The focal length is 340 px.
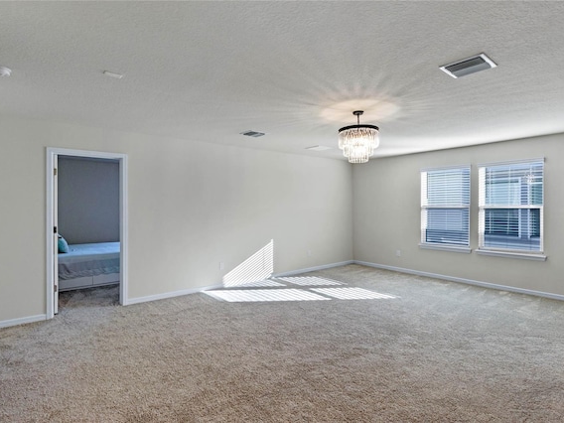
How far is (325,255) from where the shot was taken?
7.42 m

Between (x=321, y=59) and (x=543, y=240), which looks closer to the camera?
(x=321, y=59)

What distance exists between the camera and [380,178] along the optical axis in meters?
7.31

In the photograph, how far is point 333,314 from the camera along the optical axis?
4327 millimetres

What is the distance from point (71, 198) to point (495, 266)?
26.6 feet

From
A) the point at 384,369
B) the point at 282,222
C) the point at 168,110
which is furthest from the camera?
the point at 282,222

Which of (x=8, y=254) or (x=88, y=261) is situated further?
(x=88, y=261)

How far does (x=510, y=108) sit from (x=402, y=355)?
282 cm

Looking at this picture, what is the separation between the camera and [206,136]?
5115mm

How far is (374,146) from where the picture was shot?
3.79 m

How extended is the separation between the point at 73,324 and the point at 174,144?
2742 millimetres

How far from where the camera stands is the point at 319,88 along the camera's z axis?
2995 millimetres

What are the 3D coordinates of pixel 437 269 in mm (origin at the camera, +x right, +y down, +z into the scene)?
(2921, 1091, 6399)

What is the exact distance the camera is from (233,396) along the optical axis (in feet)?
8.21

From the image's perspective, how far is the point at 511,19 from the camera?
1.88 meters

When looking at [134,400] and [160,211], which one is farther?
[160,211]

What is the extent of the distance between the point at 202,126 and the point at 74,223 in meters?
4.45

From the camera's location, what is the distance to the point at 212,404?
241cm

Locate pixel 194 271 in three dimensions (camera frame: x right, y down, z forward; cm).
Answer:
(-139, 95, 545)

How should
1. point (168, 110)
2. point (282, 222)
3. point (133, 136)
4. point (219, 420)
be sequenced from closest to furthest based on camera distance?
point (219, 420) → point (168, 110) → point (133, 136) → point (282, 222)

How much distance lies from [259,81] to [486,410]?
295 cm

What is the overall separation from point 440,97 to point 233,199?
3671 millimetres

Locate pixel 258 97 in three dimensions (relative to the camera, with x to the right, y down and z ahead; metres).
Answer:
(-0.22, -1.09, 3.28)
